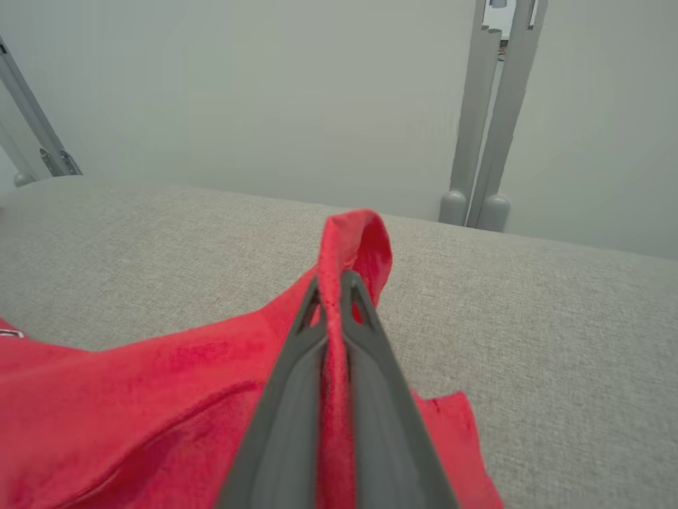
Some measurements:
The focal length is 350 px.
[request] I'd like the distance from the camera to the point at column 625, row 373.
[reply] Approx. 19.1 centimetres
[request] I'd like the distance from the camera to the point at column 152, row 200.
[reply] Approx. 38.4 centimetres
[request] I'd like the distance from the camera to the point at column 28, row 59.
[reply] Approx. 70.9 centimetres
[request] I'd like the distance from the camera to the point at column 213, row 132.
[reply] Approx. 67.1 centimetres
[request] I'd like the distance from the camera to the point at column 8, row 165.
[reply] Approx. 73.2 centimetres
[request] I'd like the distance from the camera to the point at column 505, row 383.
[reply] Approx. 18.9 centimetres
